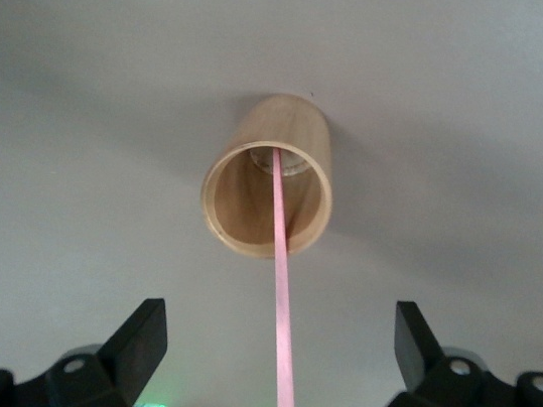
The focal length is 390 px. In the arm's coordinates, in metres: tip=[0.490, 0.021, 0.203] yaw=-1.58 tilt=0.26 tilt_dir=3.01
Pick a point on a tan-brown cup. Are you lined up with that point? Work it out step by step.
Tan-brown cup: at (286, 122)
Going straight down, the gripper lands at: (302, 160)
Error right in the image ~ -0.007 m
Error up in the image ~ 0.049 m
Image right, in the arm's axes = (cos(yaw), sin(yaw)) = (cos(-1.58), sin(-1.58)) = (-0.009, -1.000)
Image up, in the arm's axes = (-sin(yaw), cos(yaw)) = (1.000, -0.009)
Move = error right * image right + error up * image up = -0.007 * (-0.009, -1.000) + 0.049 * (1.000, -0.009) = (0.049, 0.007) m
Target = tip + move = (0.490, 0.021) + (0.049, 0.007) = (0.539, 0.028) m
Length of the move = sqrt(0.049**2 + 0.007**2) = 0.049 m
Lined up (within 0.02 m)? 0.049 >= 0.02, so no
